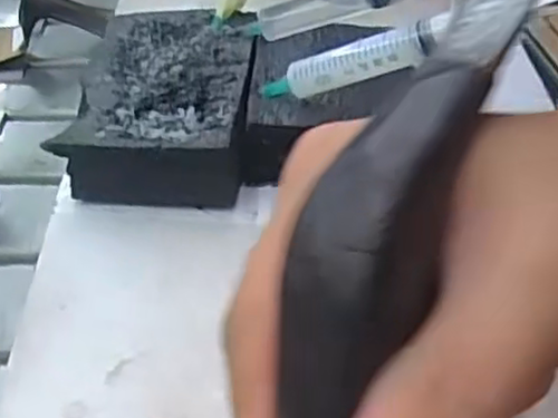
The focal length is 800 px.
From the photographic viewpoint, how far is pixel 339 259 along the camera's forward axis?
0.151 meters

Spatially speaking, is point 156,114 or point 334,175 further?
point 156,114

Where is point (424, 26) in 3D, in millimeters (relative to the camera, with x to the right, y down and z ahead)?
(59, -74, 324)

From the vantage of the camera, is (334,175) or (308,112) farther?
(308,112)

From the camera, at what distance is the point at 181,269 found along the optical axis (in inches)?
13.14

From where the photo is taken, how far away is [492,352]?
0.150m

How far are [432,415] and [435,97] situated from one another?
0.064 meters

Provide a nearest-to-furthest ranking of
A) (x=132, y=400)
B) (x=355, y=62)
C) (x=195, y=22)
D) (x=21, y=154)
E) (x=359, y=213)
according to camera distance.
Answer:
(x=359, y=213)
(x=132, y=400)
(x=355, y=62)
(x=195, y=22)
(x=21, y=154)

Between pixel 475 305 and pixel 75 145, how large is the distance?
22.8cm

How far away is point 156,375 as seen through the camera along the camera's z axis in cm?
29.2

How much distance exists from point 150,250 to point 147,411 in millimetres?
82

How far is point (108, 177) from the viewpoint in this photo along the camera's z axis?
1.157 ft

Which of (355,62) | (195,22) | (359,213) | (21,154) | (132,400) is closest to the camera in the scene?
(359,213)

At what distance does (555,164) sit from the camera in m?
0.175

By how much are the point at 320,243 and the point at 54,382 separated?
6.73 inches

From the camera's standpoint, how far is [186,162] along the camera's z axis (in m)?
0.344

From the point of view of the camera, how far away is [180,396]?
0.285 meters

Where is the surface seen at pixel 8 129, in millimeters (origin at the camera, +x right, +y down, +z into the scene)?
(-172, -50, 497)

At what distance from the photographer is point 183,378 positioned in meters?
0.291

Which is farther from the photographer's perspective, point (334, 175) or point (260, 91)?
point (260, 91)

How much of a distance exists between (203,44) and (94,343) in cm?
17.7

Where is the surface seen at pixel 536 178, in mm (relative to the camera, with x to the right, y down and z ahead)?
(54, -7, 172)

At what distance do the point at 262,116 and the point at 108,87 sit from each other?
3.06 inches
